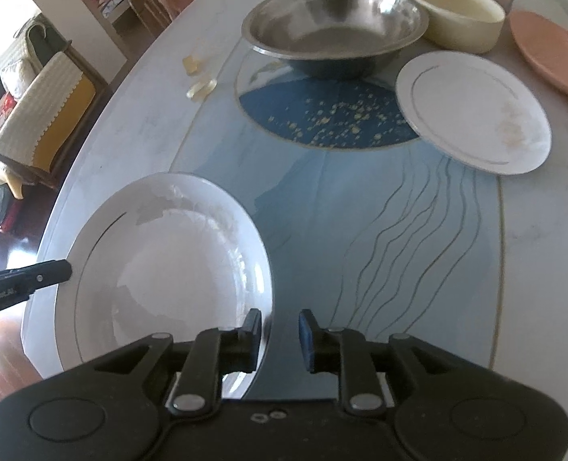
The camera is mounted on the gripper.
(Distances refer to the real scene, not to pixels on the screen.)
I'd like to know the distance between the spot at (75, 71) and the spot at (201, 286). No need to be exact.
198cm
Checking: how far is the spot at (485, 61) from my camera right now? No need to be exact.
23cm
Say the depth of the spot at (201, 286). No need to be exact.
19cm
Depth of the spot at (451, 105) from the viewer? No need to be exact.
24cm
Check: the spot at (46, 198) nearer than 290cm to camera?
Yes
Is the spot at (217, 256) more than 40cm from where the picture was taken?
No
